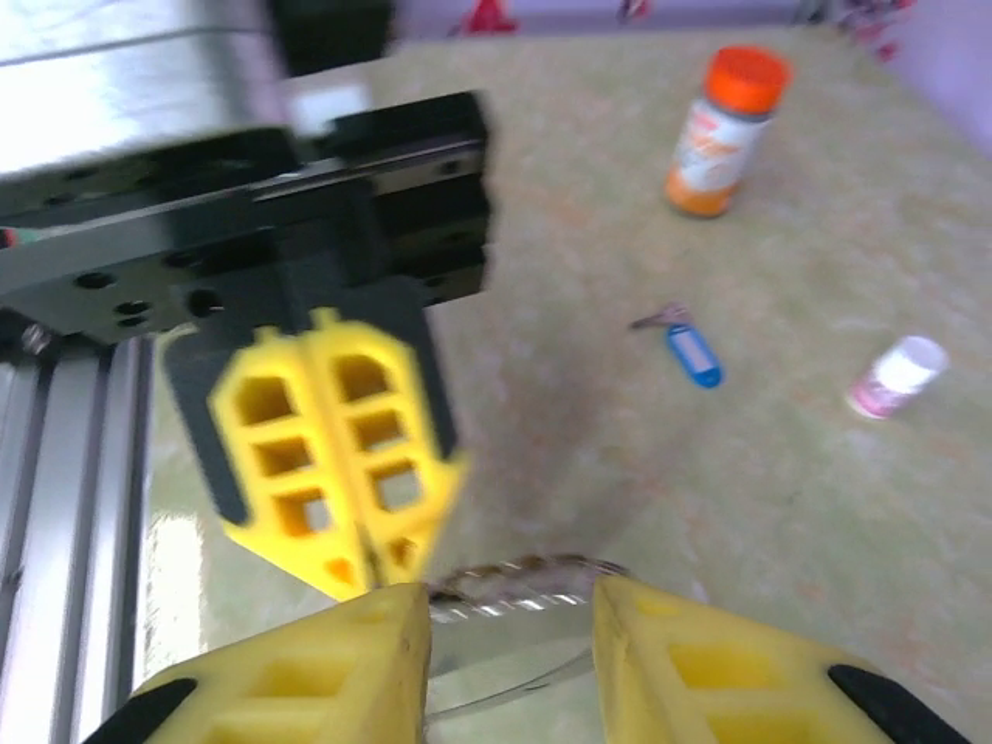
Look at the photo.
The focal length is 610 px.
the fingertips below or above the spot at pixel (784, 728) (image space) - above
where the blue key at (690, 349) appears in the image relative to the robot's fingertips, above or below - above
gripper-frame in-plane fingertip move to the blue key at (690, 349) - right: 119 millimetres, down: 75 millimetres
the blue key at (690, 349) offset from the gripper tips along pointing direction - 285 millimetres
